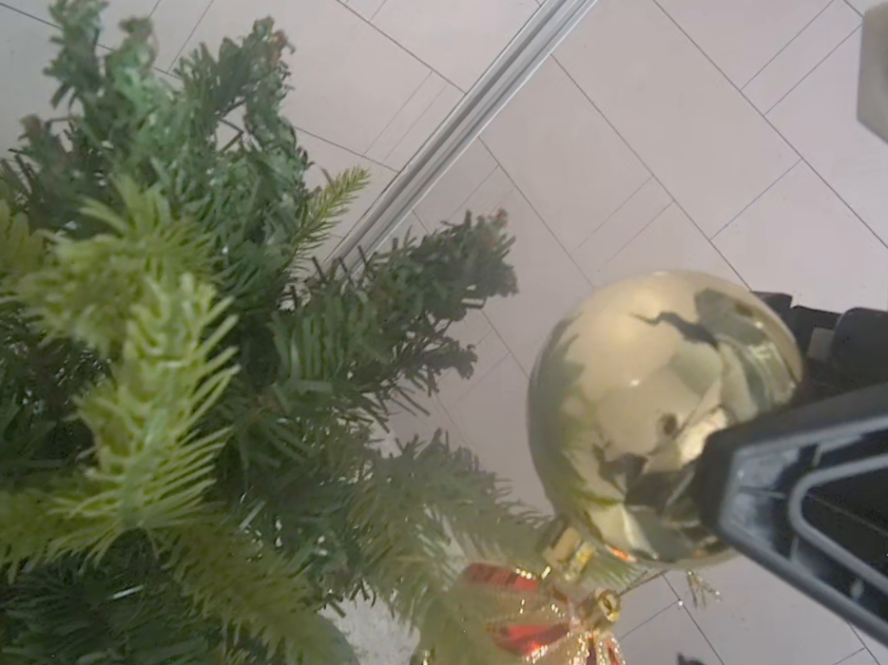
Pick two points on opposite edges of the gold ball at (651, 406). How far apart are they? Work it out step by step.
Real size: about 5.7 cm
Opposite edges: (593, 540), (709, 277)
Size in pixels = sqrt((709 - 593)^2 + (540 - 277)^2) = 287 px
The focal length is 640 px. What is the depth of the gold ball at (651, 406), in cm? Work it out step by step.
Distance = focal length * real size / size in pixels = 640 * 5.7 / 287 = 12.7 cm
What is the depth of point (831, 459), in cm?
11.6
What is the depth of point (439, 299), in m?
0.16
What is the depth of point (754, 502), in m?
0.11
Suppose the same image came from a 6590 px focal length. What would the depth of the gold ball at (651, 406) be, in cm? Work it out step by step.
Distance = focal length * real size / size in pixels = 6590 * 5.7 / 287 = 130.9 cm
